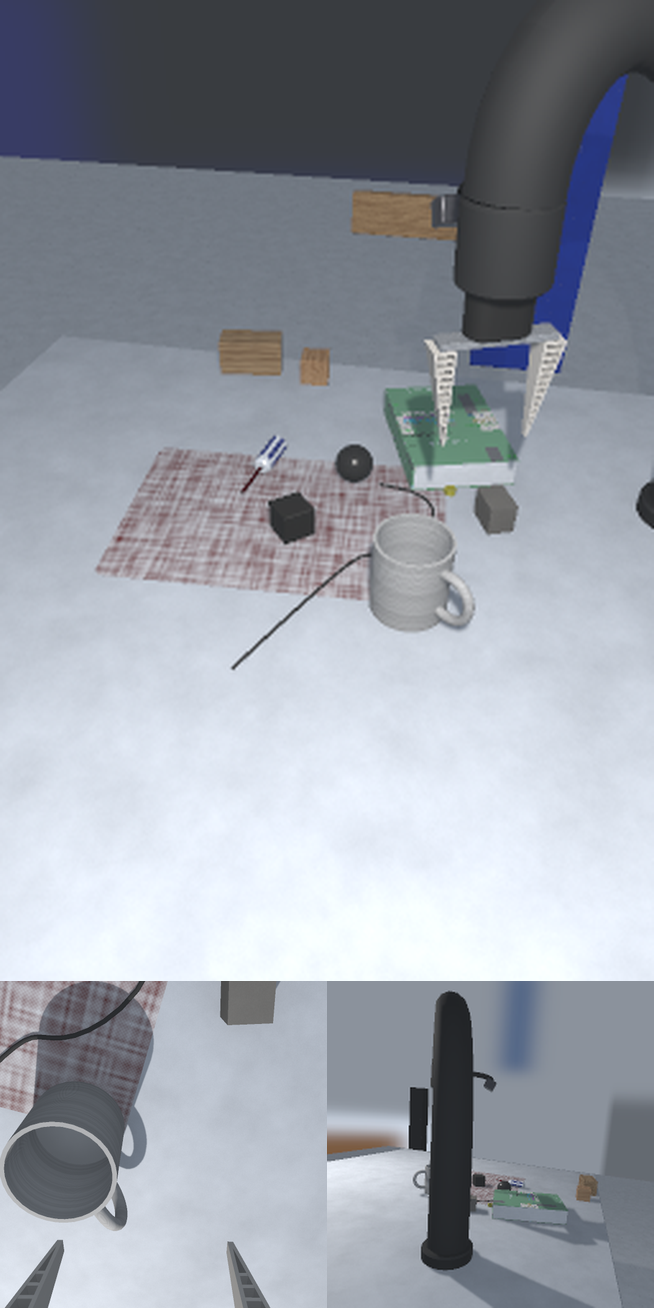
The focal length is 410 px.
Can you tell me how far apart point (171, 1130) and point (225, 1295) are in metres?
0.196

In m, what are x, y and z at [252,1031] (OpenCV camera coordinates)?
(0.066, -0.084, 0.310)

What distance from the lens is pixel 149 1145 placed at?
13.76 inches

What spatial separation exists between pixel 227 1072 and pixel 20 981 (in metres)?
0.164

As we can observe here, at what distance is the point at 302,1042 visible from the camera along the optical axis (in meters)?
0.314

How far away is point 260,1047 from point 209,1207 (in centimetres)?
15.0

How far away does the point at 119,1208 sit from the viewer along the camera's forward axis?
0.328 m

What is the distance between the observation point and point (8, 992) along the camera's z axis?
11.55 inches

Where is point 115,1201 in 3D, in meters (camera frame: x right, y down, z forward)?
(-0.039, 0.046, 0.335)

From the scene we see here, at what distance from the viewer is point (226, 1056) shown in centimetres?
31.8

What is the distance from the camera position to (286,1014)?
0.305 meters

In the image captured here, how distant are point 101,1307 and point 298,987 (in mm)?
352

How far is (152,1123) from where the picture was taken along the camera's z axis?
34.1 centimetres

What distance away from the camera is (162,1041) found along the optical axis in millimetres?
311

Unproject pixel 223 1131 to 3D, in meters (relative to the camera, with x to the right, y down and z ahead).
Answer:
(0.050, -0.011, 0.346)

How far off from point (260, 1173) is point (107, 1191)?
14.8cm

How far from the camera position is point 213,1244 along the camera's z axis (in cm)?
39.8
